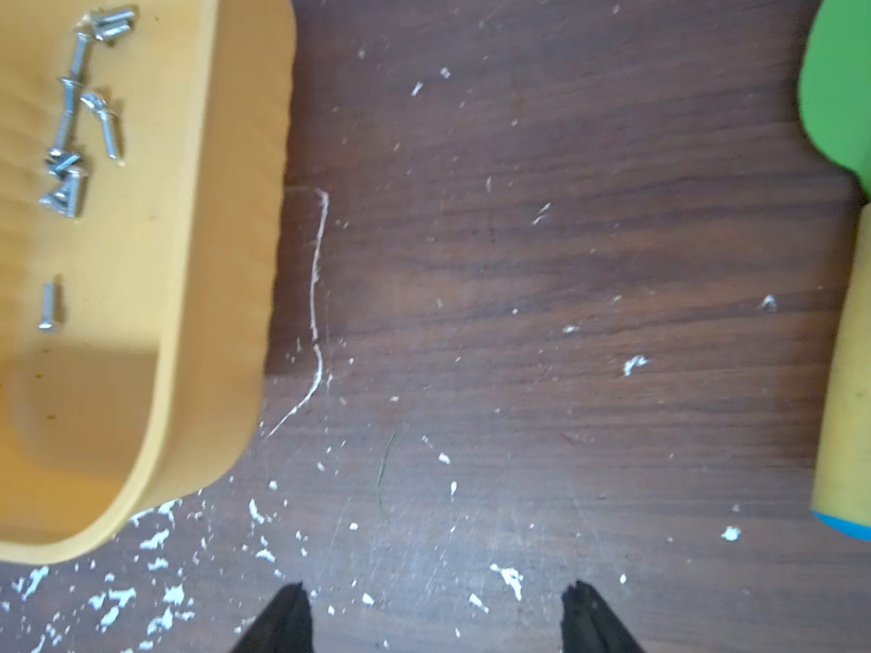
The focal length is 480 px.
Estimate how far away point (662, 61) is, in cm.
19.0
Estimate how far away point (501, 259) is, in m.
0.21
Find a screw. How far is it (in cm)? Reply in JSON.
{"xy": [95, 103], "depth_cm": 24.9}
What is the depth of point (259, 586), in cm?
26.3
